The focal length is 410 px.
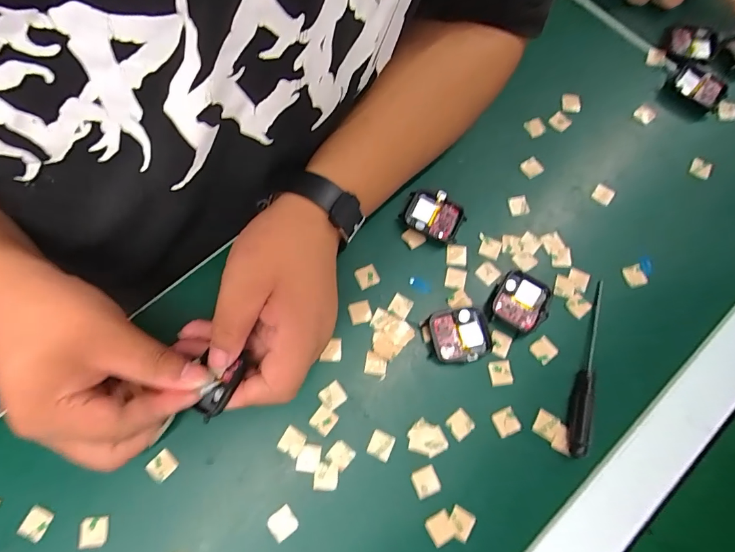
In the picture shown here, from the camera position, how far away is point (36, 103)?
18.6cm

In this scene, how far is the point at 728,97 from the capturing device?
1.343 feet

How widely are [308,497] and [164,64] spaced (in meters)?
0.266

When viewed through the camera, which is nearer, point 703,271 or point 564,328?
point 564,328

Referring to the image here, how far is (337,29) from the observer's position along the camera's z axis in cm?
21.3

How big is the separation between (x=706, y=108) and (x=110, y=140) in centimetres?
48.9

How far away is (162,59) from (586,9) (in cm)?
43.7

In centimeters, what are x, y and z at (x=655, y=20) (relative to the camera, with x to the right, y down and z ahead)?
(27.7, -24.8, 43.7)

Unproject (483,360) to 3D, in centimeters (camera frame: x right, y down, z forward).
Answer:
(8.3, 6.3, 30.8)

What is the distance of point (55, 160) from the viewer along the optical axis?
219 mm

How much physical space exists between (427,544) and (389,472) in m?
0.049

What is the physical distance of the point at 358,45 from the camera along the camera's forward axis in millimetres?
229

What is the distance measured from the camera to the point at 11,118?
0.615 ft

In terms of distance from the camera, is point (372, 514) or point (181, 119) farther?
point (372, 514)

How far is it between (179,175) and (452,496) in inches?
10.58

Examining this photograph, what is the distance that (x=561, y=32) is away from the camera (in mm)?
441

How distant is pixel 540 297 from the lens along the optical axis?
0.322 meters

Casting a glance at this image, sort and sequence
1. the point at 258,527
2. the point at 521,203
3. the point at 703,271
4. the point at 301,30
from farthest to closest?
the point at 703,271 → the point at 521,203 → the point at 258,527 → the point at 301,30

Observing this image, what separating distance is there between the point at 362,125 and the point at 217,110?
10.9 centimetres

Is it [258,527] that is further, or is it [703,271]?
[703,271]

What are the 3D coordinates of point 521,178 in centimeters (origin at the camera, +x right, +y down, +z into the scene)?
(12.9, -8.2, 36.5)

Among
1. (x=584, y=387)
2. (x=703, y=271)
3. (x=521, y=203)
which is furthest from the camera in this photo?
(x=703, y=271)

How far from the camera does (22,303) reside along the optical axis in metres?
0.208
